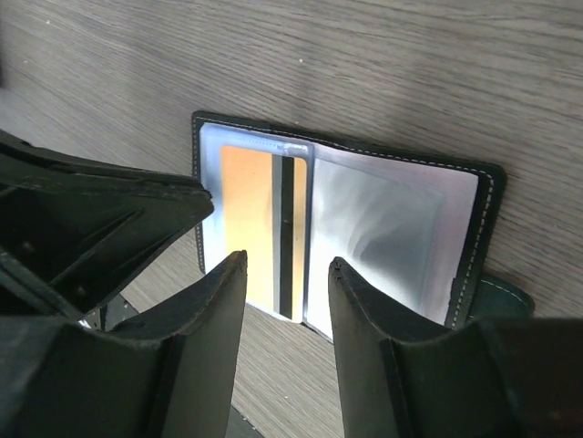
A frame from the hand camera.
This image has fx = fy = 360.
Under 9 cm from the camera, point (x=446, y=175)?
Nope.
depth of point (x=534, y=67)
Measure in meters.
0.104 m.
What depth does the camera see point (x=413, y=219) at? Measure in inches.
5.4 in.
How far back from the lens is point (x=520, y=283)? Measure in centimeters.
12.4 cm.
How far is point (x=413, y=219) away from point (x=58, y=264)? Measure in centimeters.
14.8 cm.
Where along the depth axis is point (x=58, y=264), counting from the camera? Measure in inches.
5.9 in.
